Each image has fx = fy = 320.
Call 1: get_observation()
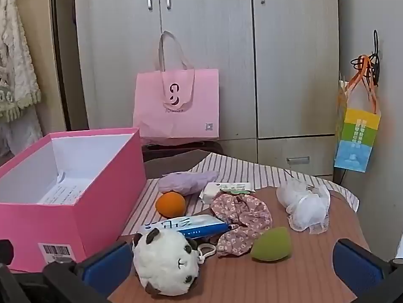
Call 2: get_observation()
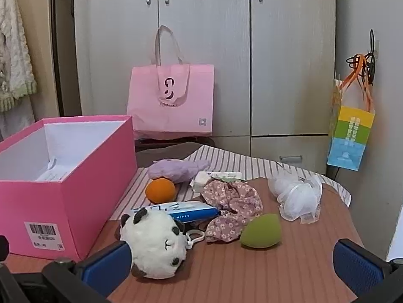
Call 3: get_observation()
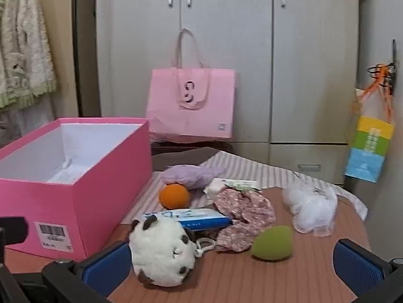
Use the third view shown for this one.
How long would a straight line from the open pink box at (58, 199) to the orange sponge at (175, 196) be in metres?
The Euclidean distance from the open pink box at (58, 199) to the orange sponge at (175, 196) measures 0.194m.
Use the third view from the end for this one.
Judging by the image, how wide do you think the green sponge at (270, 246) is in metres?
A grasp on the green sponge at (270, 246) requires a jaw opening of about 0.052m.
